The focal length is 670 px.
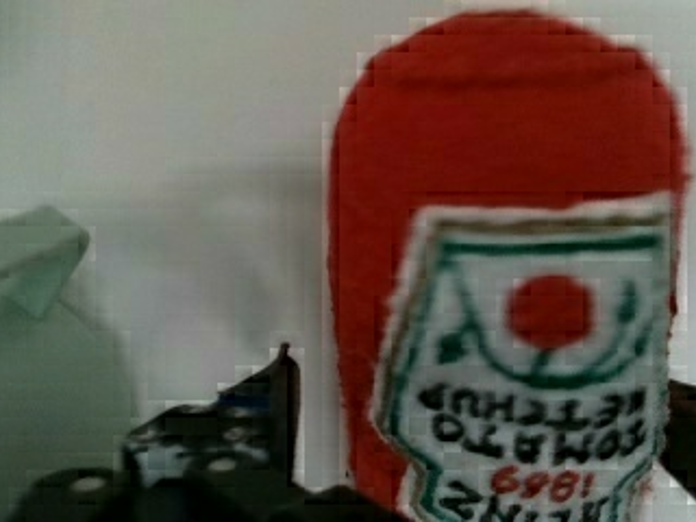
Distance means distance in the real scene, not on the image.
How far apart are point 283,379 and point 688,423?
0.274 ft

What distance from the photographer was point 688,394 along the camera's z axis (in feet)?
0.47

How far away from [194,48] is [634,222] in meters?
0.12

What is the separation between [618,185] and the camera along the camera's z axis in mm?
125

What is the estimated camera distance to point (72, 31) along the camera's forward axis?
0.574ft

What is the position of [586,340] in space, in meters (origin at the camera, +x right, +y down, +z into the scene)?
(0.043, 0.015, 0.125)

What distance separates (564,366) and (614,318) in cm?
1.2

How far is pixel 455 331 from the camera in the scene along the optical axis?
5.09 inches

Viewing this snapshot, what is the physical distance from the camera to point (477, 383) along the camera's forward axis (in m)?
0.13

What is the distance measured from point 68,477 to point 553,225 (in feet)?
0.30

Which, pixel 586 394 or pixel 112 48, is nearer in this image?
pixel 586 394

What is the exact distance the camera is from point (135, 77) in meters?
0.18

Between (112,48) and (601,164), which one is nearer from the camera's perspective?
(601,164)

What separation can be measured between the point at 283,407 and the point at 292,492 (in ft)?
0.11

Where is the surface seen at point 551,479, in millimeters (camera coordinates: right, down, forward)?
(39, 42, 131)

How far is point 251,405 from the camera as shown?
0.13 meters

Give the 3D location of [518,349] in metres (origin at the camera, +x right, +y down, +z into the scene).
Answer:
(0.032, 0.016, 0.127)

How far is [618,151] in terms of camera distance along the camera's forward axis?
12.8cm

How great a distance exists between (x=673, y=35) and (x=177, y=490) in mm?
161

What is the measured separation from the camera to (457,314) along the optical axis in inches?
5.07
